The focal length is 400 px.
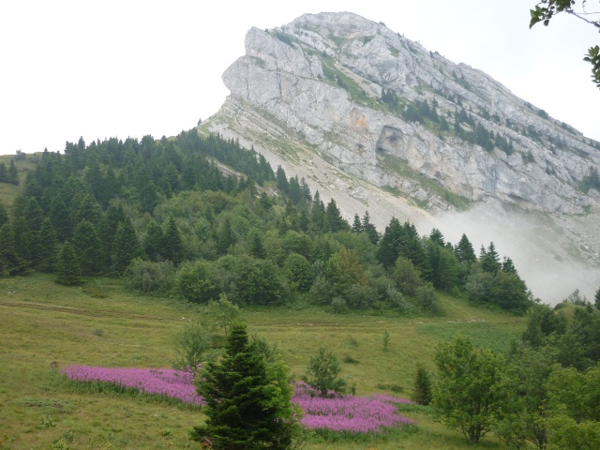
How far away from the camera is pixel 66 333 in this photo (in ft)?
136

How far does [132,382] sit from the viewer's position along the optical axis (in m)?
27.2

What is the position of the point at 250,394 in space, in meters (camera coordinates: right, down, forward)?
(-1.87, 6.44, 15.08)

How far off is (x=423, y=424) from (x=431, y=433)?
2.35 meters

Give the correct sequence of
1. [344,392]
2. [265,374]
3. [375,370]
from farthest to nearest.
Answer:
[375,370] > [344,392] > [265,374]

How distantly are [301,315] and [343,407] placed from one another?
1603 inches

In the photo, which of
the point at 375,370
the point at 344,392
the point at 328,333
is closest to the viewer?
the point at 344,392

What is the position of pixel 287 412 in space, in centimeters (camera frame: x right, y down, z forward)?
(-49, 730, 1538)

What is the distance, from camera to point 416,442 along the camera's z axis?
76.9ft

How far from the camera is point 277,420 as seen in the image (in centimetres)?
1605

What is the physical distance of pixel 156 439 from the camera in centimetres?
1919

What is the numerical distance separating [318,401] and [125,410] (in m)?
13.0

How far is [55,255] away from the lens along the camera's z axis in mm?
71750

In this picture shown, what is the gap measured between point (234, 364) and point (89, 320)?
137 ft

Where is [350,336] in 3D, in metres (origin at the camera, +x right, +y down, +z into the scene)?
(7.13, 15.79, 56.31)

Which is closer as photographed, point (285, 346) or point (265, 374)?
point (265, 374)

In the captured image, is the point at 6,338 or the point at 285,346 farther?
the point at 285,346

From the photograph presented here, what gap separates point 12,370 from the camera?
26672 mm

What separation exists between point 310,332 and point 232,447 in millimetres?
42202

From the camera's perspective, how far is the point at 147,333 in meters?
47.8

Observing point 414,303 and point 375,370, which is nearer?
point 375,370

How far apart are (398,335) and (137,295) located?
43.1 meters

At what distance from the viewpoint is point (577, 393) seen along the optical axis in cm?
2102
